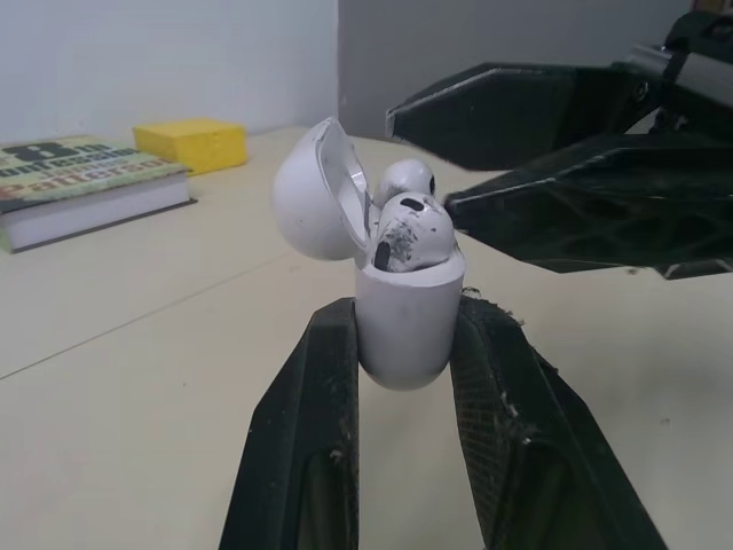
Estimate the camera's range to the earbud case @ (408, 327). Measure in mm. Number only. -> 78
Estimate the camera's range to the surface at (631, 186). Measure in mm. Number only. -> 81
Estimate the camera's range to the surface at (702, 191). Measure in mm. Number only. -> 82
